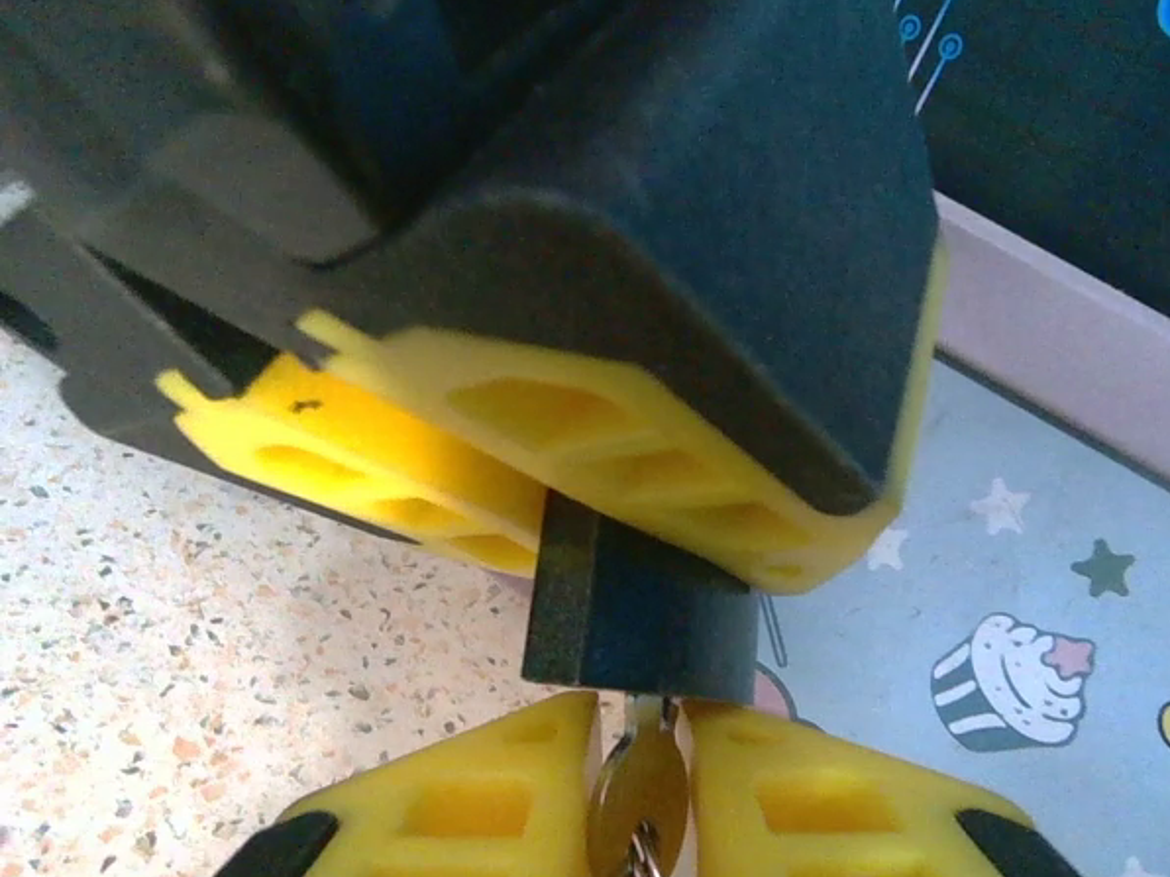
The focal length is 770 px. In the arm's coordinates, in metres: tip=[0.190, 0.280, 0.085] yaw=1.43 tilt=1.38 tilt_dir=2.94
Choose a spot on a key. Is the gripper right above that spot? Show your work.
Key: pixel (638, 807)
Spot straight below the gripper: (642, 732)
Offset right in the picture ≈ -0.002 m
Offset up in the picture ≈ -0.012 m
Picture right, in the arm's axes = (cos(yaw), sin(yaw)) = (cos(1.43), sin(1.43)) = (0.140, 0.990)
Picture up, in the arm's axes = (-sin(yaw), cos(yaw)) = (-0.990, 0.140)
Move = offset right * picture right + offset up * picture up = -0.002 * (0.140, 0.990) + (-0.012) * (-0.990, 0.140) = (0.012, -0.004) m
Goal = tip + move = (0.190, 0.280) + (0.012, -0.004) = (0.202, 0.276) m
Length of the move = sqrt(0.012^2 + (-0.004)^2) = 0.013 m
Lined up (within 0.02 m)? 0.013 < 0.02, so yes
